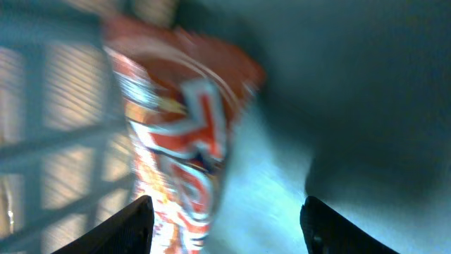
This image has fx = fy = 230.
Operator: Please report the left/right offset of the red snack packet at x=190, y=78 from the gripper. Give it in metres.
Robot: About 0.011 metres left, I think.
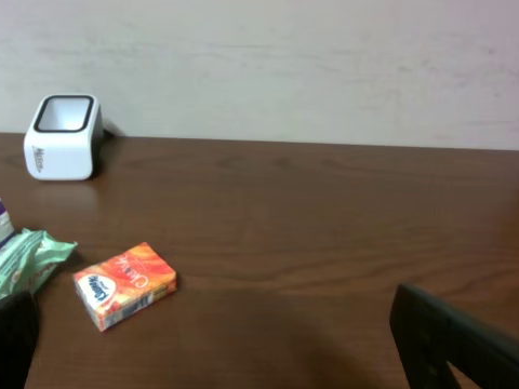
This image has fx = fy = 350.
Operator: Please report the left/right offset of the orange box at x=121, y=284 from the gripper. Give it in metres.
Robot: About 0.072 metres left, I think.
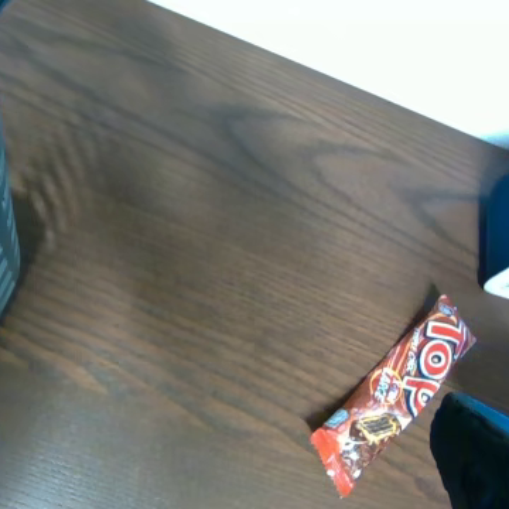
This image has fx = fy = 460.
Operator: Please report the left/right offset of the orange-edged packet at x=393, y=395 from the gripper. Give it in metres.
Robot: About 0.138 metres right, I think.
